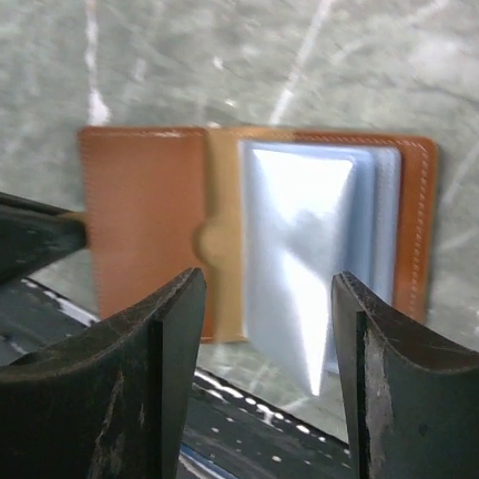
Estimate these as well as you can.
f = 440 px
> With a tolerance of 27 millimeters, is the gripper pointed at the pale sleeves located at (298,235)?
yes
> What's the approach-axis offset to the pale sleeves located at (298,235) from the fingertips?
around 25 millimeters
